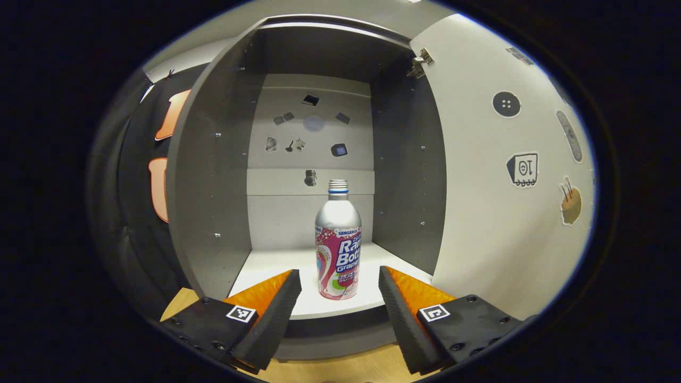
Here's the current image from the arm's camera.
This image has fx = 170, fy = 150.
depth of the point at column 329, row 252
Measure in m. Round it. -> Somewhere near 0.20m.
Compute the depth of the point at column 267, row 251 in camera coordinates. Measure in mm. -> 390mm from the camera.
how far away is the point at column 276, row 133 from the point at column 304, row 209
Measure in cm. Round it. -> Looks like 25cm.
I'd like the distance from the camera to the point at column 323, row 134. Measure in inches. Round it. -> 18in.
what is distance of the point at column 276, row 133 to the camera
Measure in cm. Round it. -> Close to 42cm.
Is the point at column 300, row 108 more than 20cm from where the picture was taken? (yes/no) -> yes
